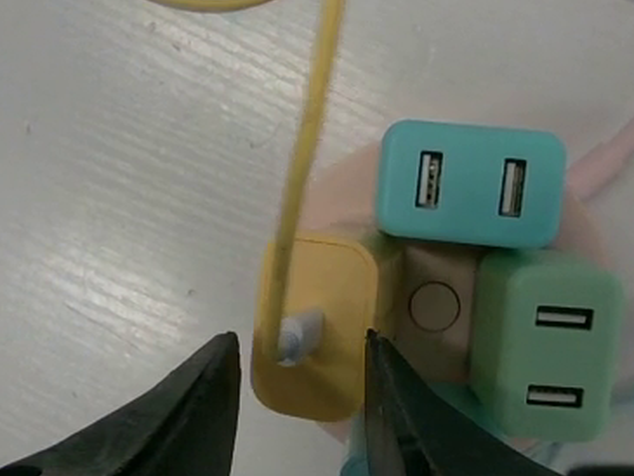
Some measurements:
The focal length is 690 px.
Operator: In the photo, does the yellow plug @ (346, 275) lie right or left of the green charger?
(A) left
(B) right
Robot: (A)
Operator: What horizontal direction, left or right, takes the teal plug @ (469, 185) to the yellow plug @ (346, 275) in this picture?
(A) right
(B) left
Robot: (B)
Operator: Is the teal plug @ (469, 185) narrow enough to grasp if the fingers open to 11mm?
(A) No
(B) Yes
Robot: (A)
